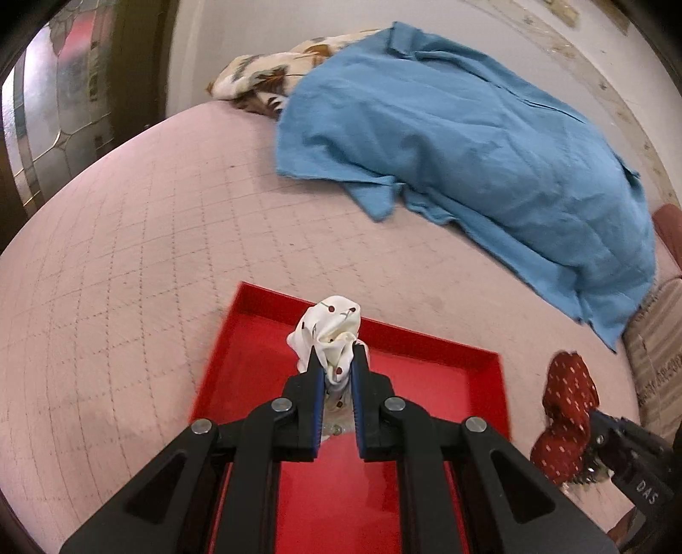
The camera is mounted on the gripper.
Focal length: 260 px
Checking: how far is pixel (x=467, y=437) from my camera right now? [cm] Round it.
~6 centimeters
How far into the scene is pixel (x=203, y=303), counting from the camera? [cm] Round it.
~19 centimeters
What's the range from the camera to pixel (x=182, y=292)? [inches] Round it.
~7 inches
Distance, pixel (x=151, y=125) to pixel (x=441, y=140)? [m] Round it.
~0.89 meters
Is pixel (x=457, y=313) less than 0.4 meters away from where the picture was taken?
Yep
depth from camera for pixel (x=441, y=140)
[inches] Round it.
~13 inches
